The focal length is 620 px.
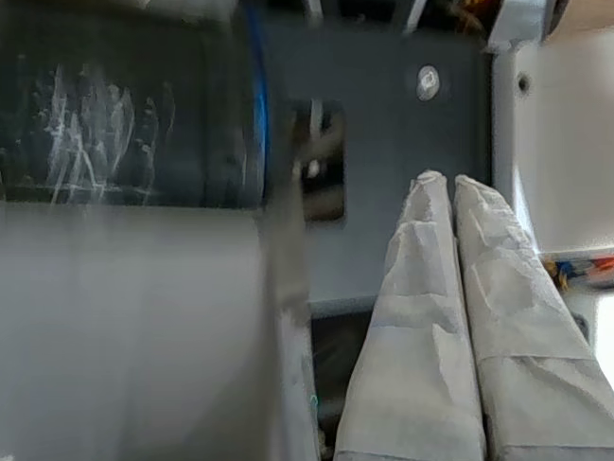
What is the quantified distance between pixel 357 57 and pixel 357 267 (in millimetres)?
107

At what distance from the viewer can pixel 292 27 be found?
0.986 feet

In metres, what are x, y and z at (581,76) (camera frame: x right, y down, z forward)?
(0.151, -0.085, 0.317)

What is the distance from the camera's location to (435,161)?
330 millimetres

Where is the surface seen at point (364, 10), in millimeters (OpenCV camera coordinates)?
(72, -262, 730)

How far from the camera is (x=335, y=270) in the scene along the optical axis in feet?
1.025

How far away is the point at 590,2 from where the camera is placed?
1.140 m

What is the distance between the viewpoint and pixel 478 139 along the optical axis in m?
0.340

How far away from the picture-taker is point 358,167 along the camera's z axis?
31.4cm

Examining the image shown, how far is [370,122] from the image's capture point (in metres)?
0.315

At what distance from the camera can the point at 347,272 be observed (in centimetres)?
31.4

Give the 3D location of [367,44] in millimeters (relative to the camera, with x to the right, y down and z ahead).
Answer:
(32, -95, 314)

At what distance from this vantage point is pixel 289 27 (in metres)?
0.300

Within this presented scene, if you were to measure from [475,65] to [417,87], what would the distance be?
42mm
